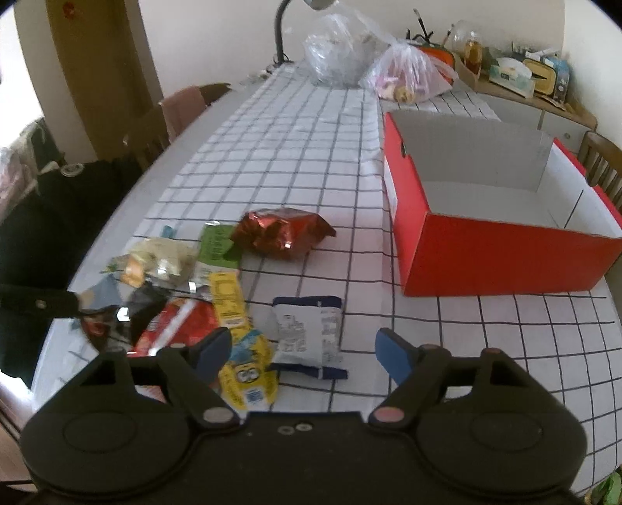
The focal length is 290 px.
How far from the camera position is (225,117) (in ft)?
2.04

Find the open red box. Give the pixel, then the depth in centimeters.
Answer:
(501, 256), 20.4 centimeters

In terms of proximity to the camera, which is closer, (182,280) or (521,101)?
(182,280)

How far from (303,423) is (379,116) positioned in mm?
590

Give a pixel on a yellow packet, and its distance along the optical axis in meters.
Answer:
(244, 365), 0.215 meters

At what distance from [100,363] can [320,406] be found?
182 mm

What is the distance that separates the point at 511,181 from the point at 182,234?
49.0 cm

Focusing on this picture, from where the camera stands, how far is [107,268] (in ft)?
1.02

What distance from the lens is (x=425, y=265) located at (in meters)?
0.23

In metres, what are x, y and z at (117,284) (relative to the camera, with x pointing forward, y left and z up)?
(0.312, 0.241, -0.026)

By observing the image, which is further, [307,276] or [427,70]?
[427,70]

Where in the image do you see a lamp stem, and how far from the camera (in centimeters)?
(279, 31), 74.6 centimeters

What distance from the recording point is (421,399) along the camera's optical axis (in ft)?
0.20

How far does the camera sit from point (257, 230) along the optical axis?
0.28 metres

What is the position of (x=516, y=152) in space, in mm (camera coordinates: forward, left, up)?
(318, -308, 164)

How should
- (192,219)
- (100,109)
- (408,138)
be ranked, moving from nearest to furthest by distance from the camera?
(408,138)
(192,219)
(100,109)

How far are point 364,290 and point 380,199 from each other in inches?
5.75

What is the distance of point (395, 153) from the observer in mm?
282

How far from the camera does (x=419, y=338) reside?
240 mm

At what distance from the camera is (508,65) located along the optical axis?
0.63 metres

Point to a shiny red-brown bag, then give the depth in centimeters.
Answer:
(281,232), 27.5 centimeters

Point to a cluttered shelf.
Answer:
(524, 78)
